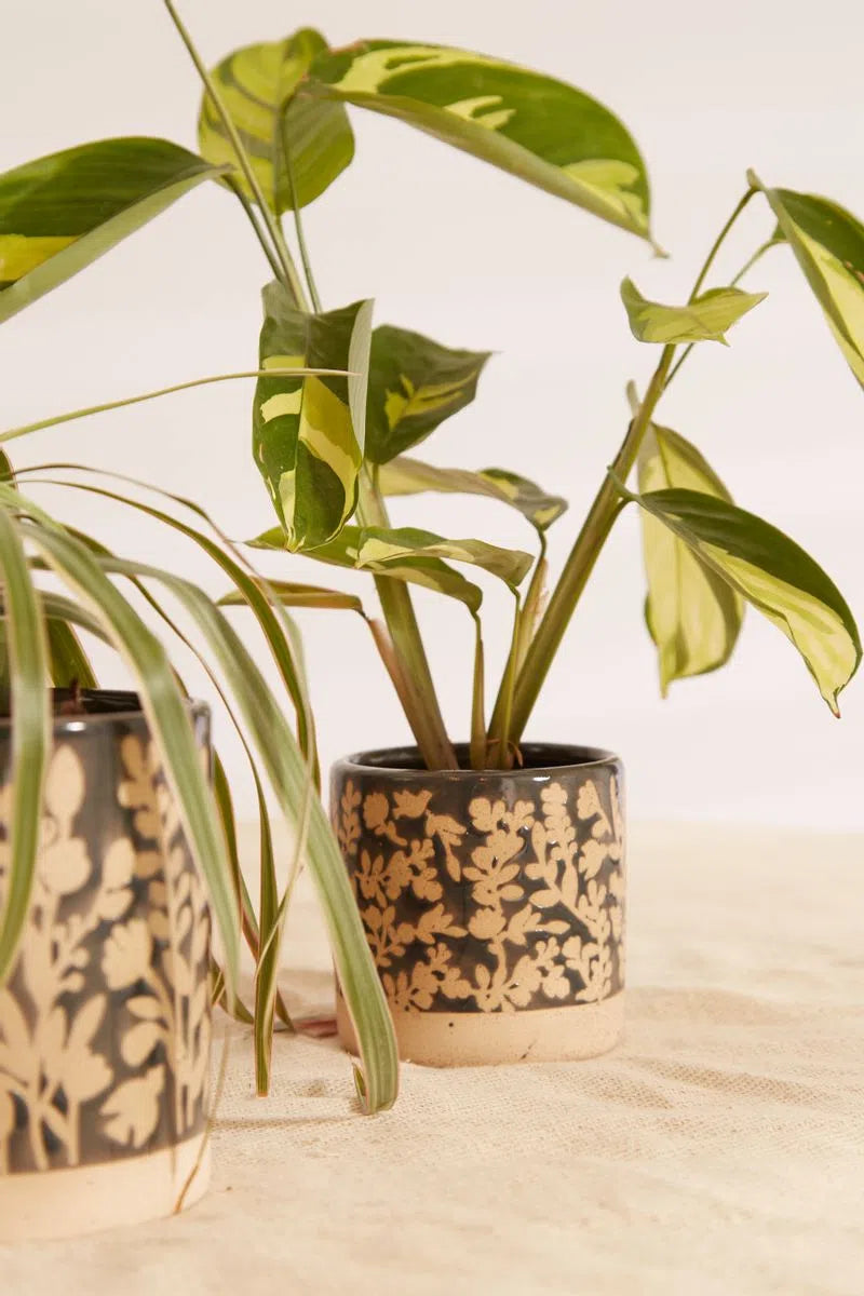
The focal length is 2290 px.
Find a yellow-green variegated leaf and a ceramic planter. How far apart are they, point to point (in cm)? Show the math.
Yellow-green variegated leaf: at (498, 121), depth ≈ 91.3 cm
Ceramic planter: at (489, 902), depth ≈ 100.4 cm
Offset across the image ≈ 32.2 cm
Depth offset = 100.4 - 91.3 = 9.1 cm
Straight-line distance = √(offset across the image² + depth offset²) = √(32.2² + 9.1²) = 33.5 cm
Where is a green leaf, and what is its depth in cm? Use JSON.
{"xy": [156, 707], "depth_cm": 77.5}
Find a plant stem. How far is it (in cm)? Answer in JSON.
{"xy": [599, 523], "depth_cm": 104.3}
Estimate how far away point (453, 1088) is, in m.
0.980
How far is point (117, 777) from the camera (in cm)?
80.7
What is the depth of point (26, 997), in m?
0.798
